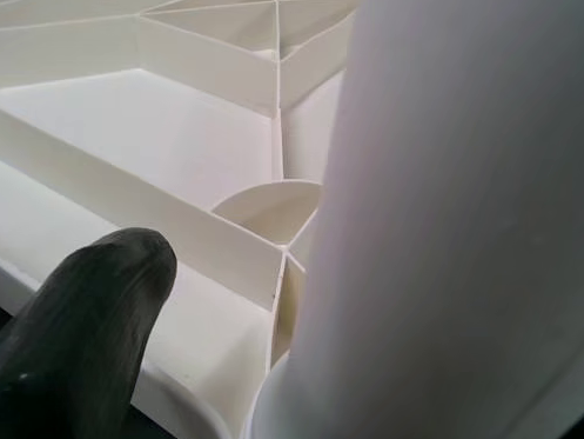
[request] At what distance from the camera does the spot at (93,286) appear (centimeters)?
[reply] Depth: 6.6 cm.
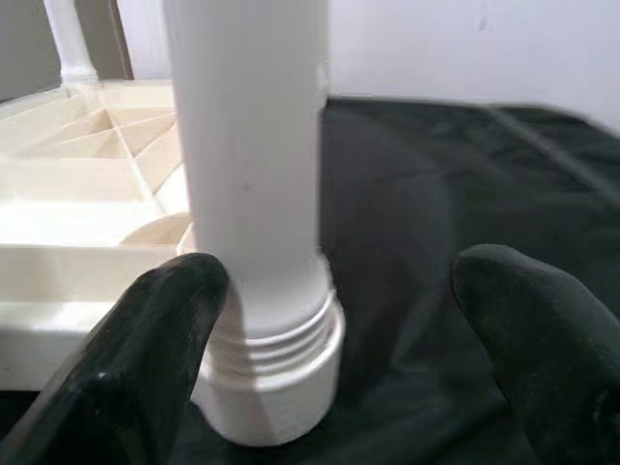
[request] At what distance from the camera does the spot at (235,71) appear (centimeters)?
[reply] Depth: 8.3 cm.
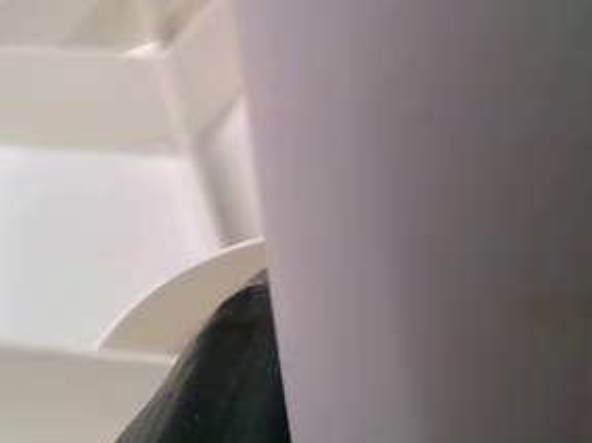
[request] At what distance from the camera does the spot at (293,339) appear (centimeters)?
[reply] Depth: 5.9 cm.
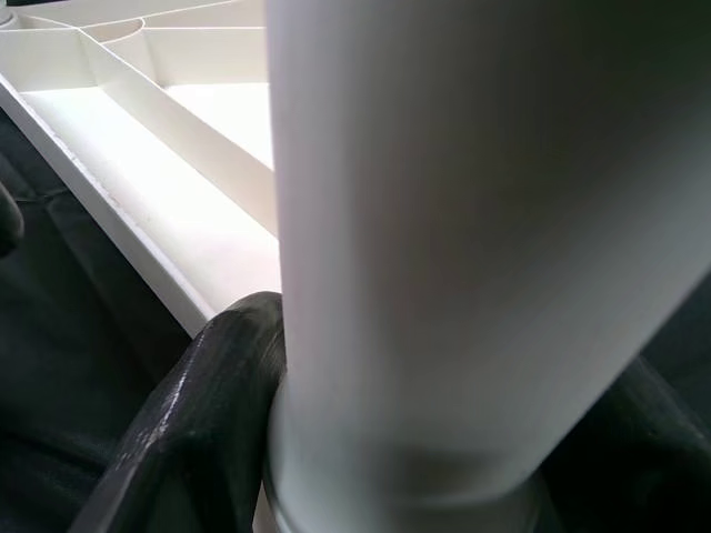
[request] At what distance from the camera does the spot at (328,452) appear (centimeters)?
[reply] Depth: 6.0 cm.
